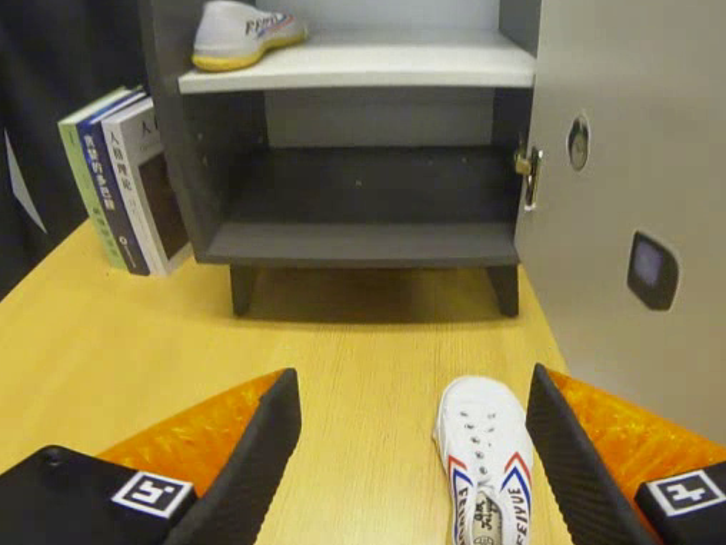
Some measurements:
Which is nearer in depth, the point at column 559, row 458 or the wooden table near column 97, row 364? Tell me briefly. Closer: the point at column 559, row 458
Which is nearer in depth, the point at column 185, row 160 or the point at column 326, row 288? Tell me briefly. Closer: the point at column 185, row 160
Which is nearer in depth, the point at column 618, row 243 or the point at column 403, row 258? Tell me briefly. Closer: the point at column 618, row 243
